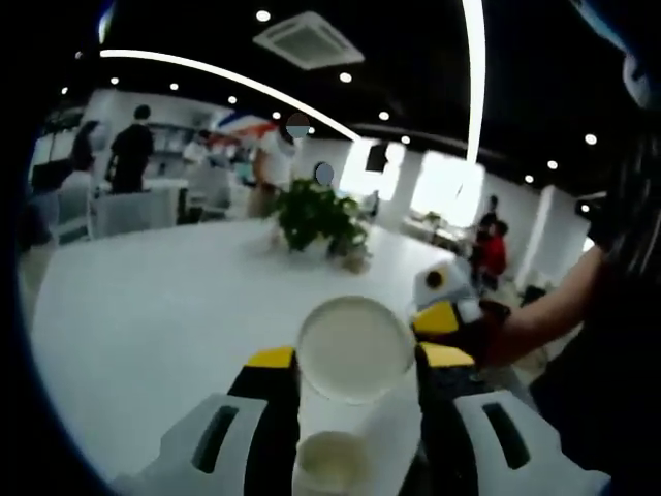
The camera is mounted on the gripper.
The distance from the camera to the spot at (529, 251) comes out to 387 cm.
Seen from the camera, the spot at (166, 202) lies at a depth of 185 cm.
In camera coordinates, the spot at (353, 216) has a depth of 84 cm.
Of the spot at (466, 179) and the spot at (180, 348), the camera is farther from the spot at (466, 179).
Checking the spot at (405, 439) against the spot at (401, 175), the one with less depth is the spot at (405, 439).
